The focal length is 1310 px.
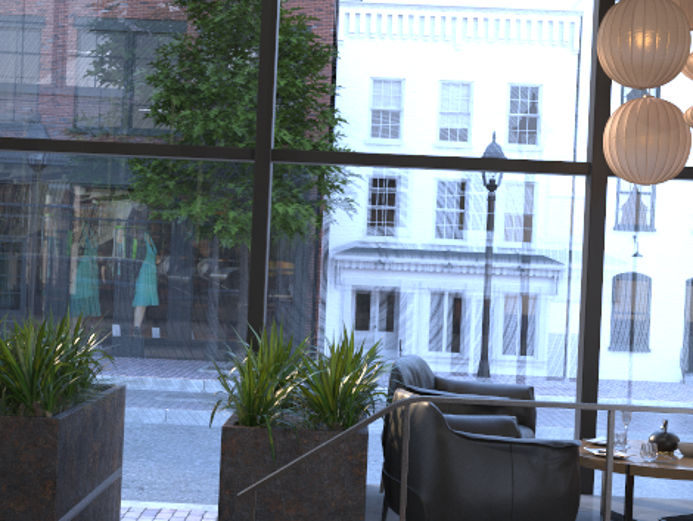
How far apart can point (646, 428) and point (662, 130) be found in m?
11.8

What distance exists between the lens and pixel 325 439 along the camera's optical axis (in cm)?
621

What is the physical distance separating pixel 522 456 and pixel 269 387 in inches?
51.4

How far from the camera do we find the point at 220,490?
20.4ft

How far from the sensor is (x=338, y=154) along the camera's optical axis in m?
8.09

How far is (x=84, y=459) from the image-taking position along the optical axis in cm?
686

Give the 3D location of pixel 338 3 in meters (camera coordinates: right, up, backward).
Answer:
(-0.17, 5.16, -26.33)

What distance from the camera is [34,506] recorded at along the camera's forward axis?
6213mm

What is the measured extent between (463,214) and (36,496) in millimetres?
19515

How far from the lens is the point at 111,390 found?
7.65 meters

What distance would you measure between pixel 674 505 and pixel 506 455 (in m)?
2.31

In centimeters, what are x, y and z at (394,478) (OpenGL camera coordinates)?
(23, -103, -619)

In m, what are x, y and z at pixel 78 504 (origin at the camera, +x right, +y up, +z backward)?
(-1.39, -1.26, -6.75)

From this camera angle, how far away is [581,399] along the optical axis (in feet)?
26.3

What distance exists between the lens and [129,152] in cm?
810

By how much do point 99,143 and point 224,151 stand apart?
30.7 inches

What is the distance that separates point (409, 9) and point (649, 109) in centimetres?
1860

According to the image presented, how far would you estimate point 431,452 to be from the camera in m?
5.91
